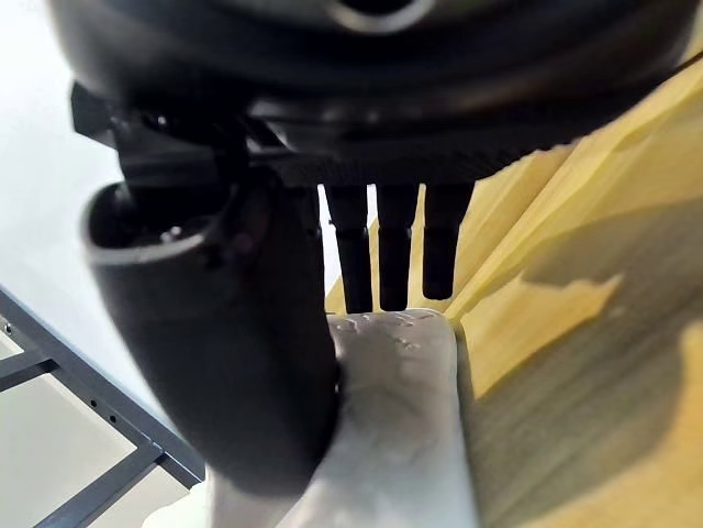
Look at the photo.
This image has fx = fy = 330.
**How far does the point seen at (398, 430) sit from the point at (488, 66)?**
about 84 millimeters

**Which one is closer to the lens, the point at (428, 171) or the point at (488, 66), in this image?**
the point at (488, 66)

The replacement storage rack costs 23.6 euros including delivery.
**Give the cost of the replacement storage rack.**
The replacement storage rack costs 23.6 euros.

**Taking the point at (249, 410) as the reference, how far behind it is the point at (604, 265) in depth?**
about 31 millimeters

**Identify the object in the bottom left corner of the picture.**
It is a dark frame with crossbars.

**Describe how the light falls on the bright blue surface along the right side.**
The surface on the right is yellow, not blue, and it is partly sunlit and partly covered by shadow.

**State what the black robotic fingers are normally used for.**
They are normally used for gripping and handling objects.

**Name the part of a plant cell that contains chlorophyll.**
The chloroplast

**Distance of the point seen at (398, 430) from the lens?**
about 89 millimeters

